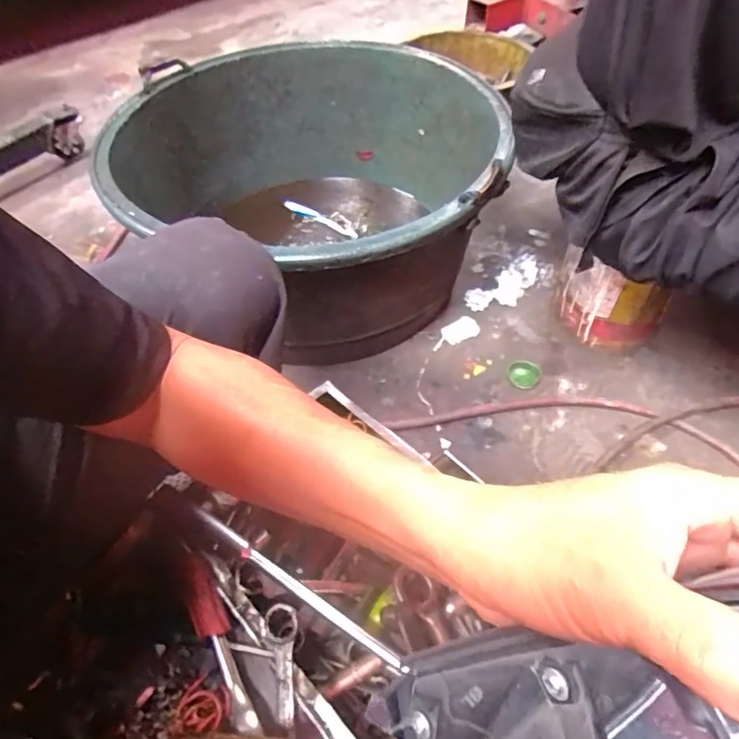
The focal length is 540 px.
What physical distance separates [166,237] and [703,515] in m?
0.395

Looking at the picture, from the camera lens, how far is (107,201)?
0.667 metres

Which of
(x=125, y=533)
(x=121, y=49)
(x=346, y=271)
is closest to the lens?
(x=125, y=533)

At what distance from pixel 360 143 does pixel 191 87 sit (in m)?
0.309

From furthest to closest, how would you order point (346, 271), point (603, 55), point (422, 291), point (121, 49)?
point (121, 49) > point (422, 291) > point (346, 271) > point (603, 55)

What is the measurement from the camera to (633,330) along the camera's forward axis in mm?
797

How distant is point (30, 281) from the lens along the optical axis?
0.266 metres

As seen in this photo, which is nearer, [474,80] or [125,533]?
[125,533]

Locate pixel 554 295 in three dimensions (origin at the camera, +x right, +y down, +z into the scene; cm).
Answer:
(29.7, -11.9, 86.5)

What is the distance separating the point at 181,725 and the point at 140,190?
0.755 m

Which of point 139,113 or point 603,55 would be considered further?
point 139,113

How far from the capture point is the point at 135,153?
86.7 cm

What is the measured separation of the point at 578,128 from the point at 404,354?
0.383 meters

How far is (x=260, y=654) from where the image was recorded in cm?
47.7

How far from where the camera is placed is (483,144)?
2.671 feet

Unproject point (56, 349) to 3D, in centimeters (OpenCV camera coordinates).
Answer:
(-16.6, -1.1, 28.5)

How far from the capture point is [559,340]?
816mm

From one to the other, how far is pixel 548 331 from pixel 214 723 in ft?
2.153

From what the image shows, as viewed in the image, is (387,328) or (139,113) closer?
(387,328)

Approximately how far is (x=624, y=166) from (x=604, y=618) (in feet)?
1.560

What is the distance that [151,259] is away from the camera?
1.356 feet

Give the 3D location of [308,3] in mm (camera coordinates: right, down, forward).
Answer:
(-191, -1154, 1693)

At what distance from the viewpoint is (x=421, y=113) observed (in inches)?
36.32
